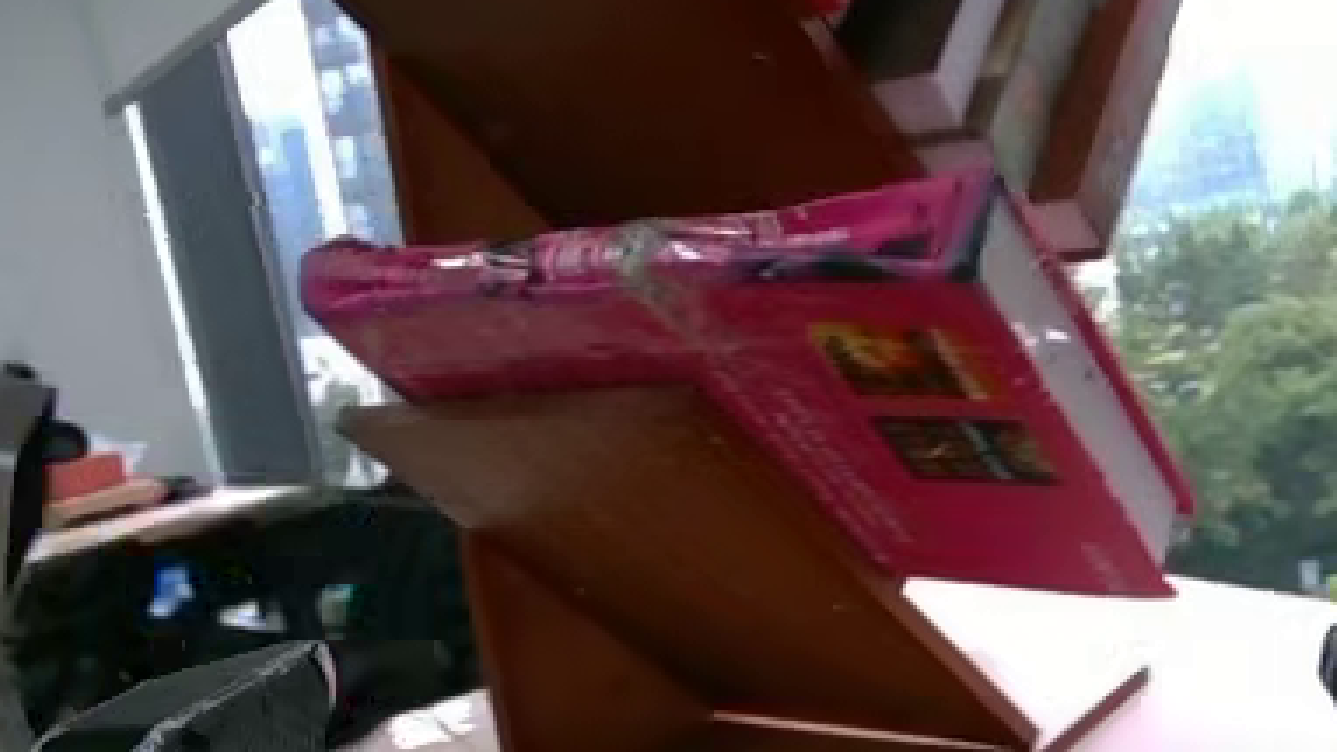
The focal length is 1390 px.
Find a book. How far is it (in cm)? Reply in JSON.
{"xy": [890, 334], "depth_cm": 32.4}
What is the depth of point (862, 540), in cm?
43.2
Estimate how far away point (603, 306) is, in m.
0.353
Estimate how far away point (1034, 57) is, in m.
0.455
